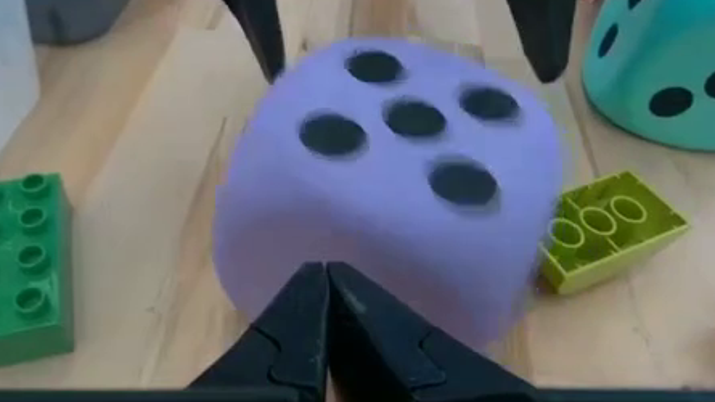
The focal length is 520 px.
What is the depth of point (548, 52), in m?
0.159
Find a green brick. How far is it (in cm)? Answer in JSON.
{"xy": [12, 264], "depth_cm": 16.6}
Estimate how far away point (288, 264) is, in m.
0.124
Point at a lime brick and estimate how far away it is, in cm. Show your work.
Position in the image: (601, 229)
Opposite edges: (577, 187), (623, 268)
Apparent size = sqrt((623 - 577)^2 + (268 - 187)^2) = 93 px
Physical size: about 3.4 cm
Distance from the camera = focal length * physical size / apparent size = 520 * 3.4 / 93 = 19.0 cm
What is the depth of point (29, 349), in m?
0.159
